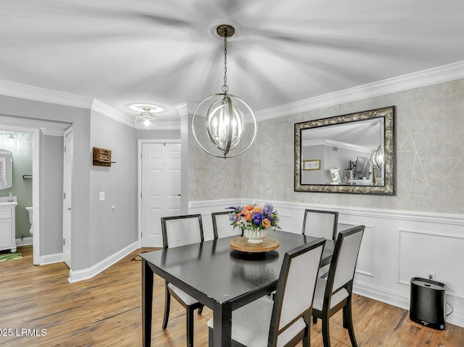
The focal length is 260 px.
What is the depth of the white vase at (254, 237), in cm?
206.4
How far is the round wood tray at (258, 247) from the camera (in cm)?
202.0
